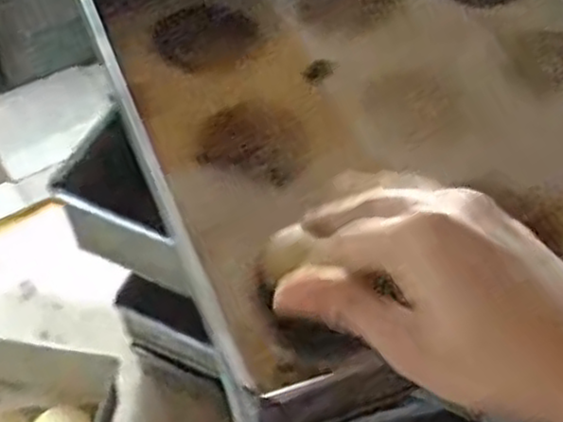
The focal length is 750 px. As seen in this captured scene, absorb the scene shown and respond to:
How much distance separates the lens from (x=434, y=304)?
304mm

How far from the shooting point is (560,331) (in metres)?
0.294

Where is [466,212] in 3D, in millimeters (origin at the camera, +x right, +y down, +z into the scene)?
(78, 1, 316)

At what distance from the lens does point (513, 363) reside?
29.8cm

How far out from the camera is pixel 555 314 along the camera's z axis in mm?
295

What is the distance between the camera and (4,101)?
7.959 ft

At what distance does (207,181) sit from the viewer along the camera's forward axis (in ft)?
1.672

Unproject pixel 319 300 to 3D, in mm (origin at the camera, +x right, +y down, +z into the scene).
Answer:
(16, 40, 325)

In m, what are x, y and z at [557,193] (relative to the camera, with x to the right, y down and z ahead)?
(0.188, -0.011, 0.511)

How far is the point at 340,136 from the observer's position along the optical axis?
50.3 centimetres

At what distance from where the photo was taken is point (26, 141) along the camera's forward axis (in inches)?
90.62

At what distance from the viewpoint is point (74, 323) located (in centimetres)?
79.2
